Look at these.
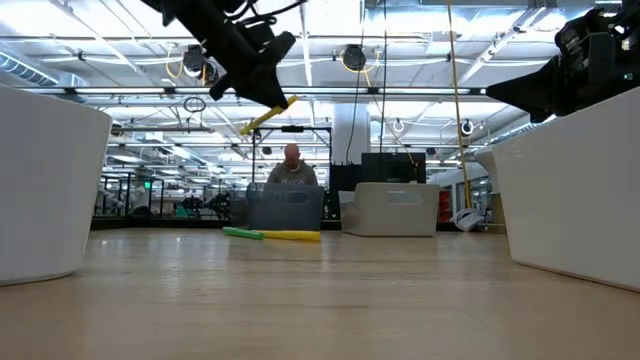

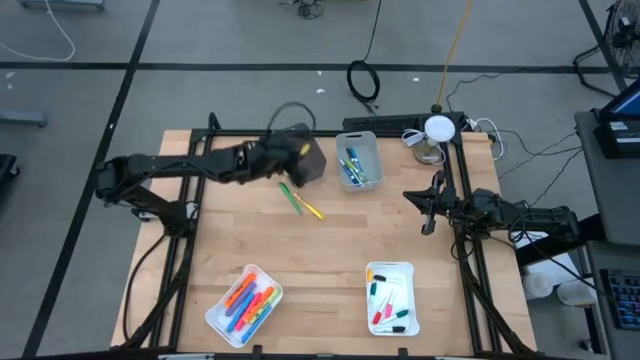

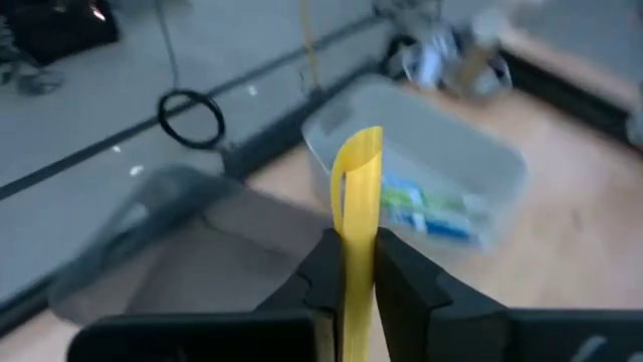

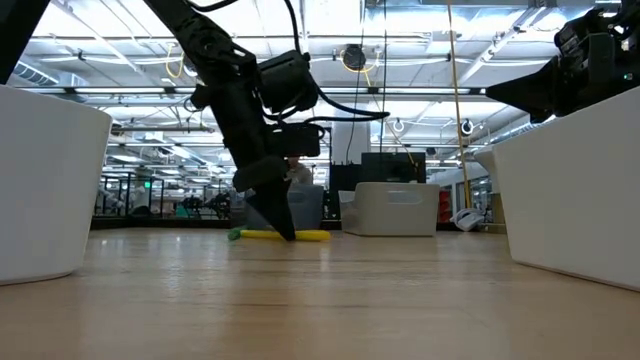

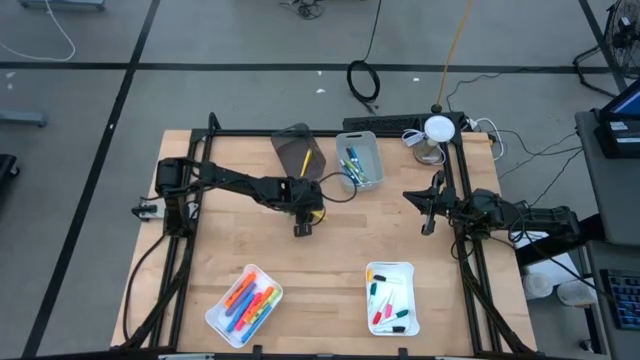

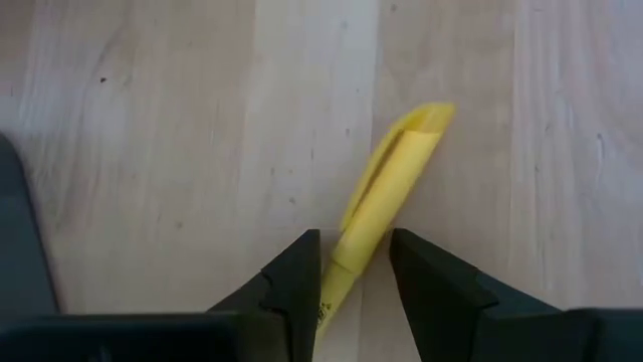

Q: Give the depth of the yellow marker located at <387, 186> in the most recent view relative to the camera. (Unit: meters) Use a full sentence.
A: The distance between the lens and the yellow marker located at <387, 186> in the most recent view is 0.098 metres.
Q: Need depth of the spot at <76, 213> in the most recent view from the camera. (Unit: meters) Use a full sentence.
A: From where the picture was taken, the spot at <76, 213> in the most recent view is about 0.118 metres away.
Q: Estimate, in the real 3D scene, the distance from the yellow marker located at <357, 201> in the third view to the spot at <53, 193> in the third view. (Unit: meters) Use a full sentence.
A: The 3D distance between the yellow marker located at <357, 201> in the third view and the spot at <53, 193> in the third view comes to 1.470 metres.
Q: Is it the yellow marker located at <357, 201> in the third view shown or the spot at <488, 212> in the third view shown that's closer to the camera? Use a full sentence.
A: Depth-wise, of the yellow marker located at <357, 201> in the third view shown and the spot at <488, 212> in the third view shown, the nearer is the yellow marker located at <357, 201> in the third view shown.
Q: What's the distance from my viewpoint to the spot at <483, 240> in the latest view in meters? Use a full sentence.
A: The distance between the lens and the spot at <483, 240> in the latest view is 0.109 metres.
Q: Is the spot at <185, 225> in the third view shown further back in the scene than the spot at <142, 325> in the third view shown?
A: Yes
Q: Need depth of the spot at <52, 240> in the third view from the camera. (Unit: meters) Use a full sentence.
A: The spot at <52, 240> in the third view lies at roughly 1.071 metres from the camera.
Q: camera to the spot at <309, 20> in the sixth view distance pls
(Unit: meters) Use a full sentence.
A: From the lens, the spot at <309, 20> in the sixth view is about 0.117 metres away.
